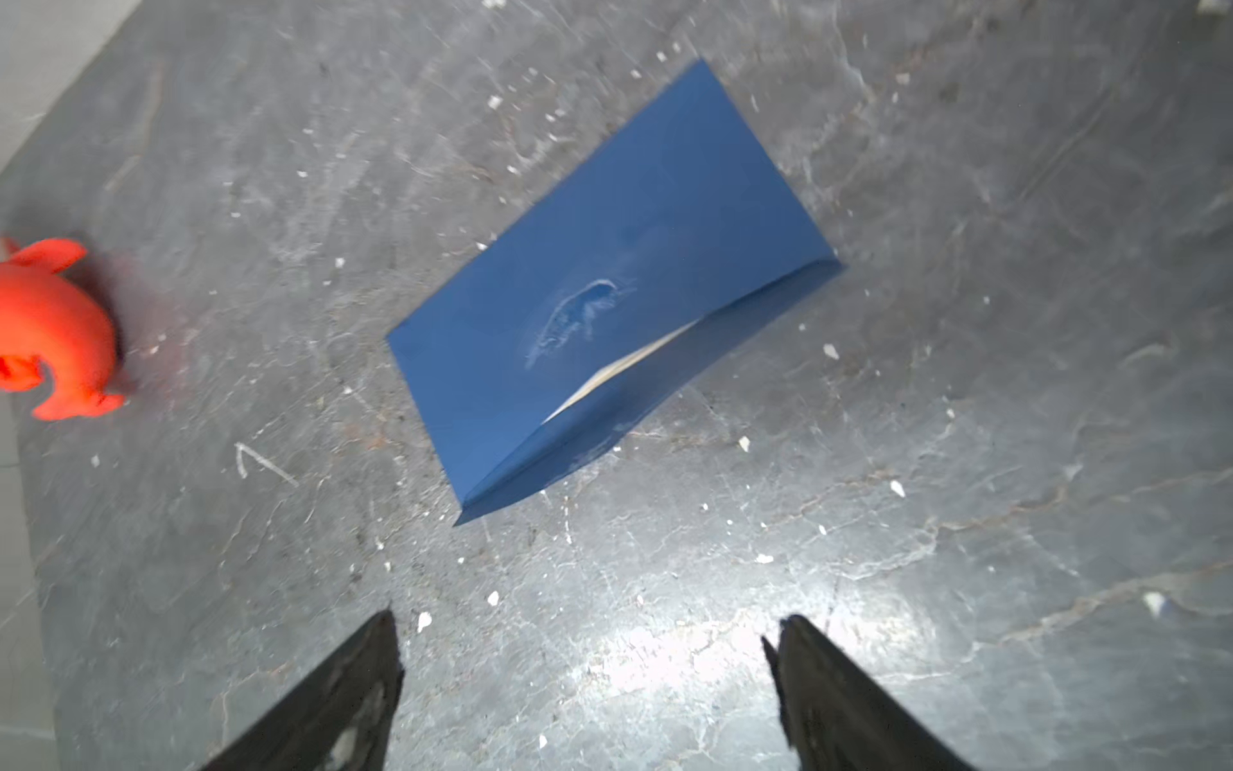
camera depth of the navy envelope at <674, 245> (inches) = 8.0
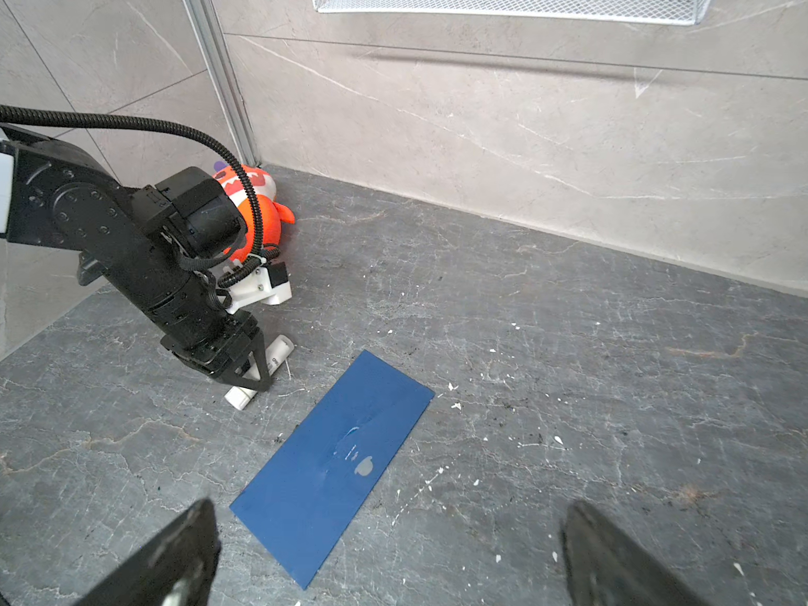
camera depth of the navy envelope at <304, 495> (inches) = 14.1
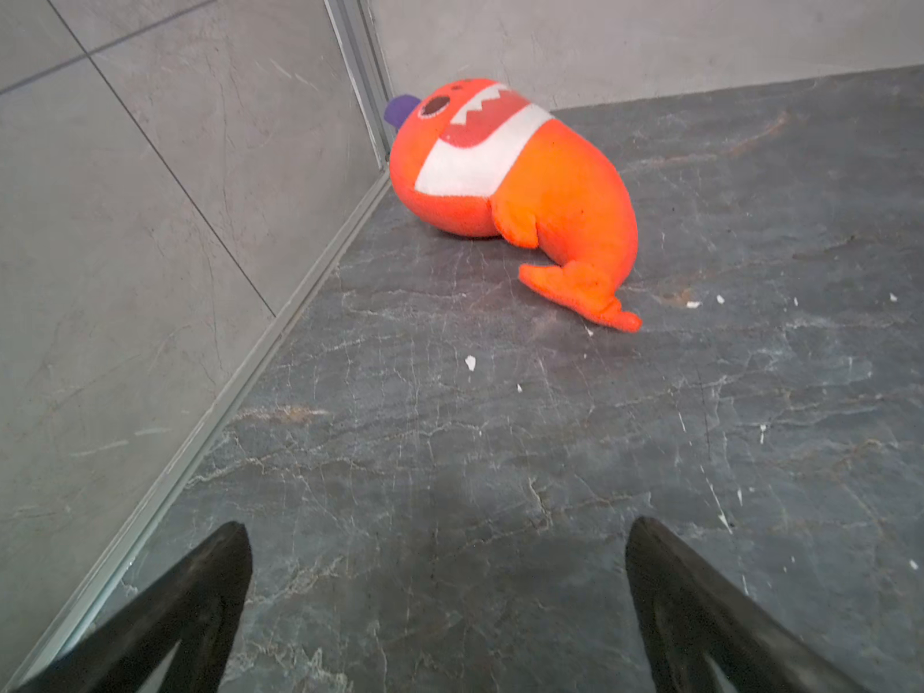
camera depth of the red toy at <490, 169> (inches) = 9.6
